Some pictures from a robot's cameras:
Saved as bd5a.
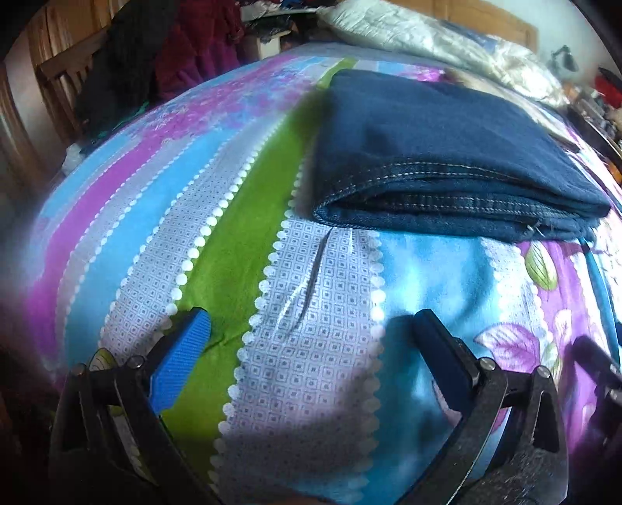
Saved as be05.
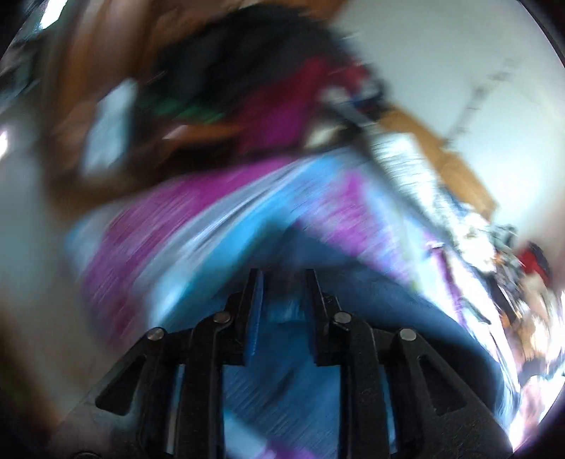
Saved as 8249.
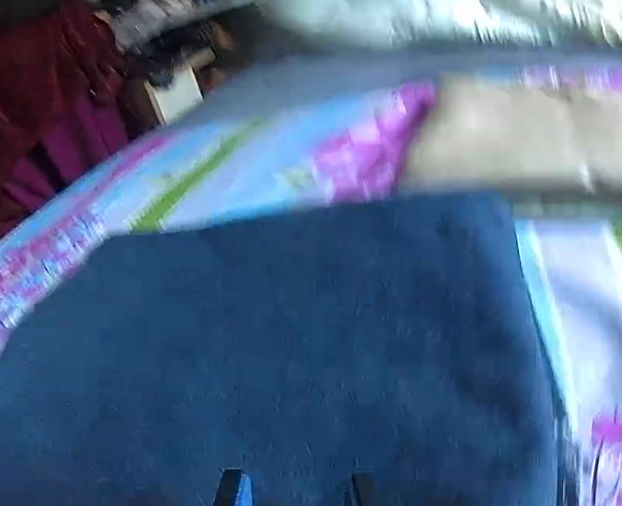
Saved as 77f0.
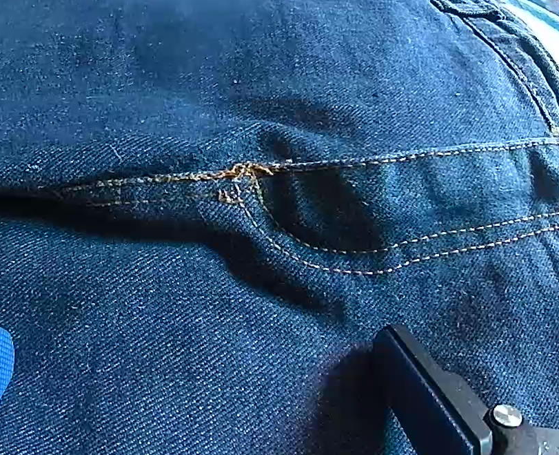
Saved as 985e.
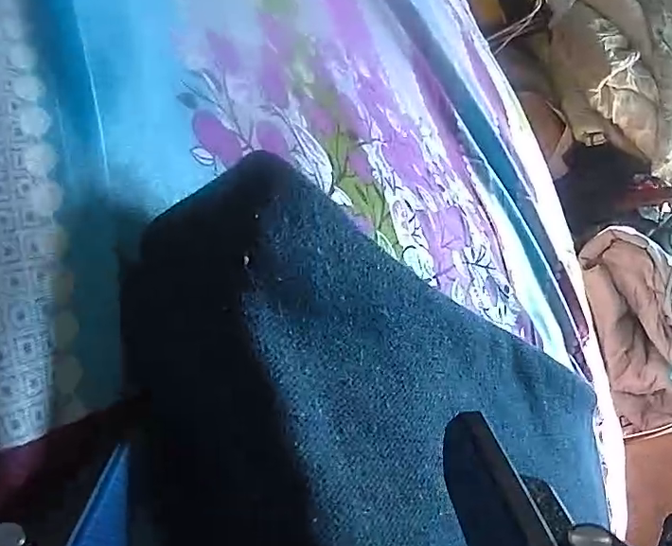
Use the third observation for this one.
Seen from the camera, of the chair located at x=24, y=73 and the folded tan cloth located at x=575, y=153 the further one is the chair.
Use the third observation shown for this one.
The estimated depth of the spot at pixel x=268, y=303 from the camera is 0.232 m.
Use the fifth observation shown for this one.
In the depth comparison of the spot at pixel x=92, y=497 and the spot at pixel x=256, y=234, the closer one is the spot at pixel x=92, y=497.
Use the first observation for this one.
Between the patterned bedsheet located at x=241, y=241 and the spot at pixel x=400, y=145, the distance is 0.124 m.
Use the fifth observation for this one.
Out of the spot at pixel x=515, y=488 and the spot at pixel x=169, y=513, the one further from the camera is the spot at pixel x=169, y=513.
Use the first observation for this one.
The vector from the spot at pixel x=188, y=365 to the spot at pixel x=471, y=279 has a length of 0.159 m.
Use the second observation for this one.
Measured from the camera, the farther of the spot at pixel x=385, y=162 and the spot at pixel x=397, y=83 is the spot at pixel x=397, y=83.
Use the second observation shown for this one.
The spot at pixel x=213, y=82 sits 0.652 m from the camera.
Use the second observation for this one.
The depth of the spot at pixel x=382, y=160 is 1.057 m.
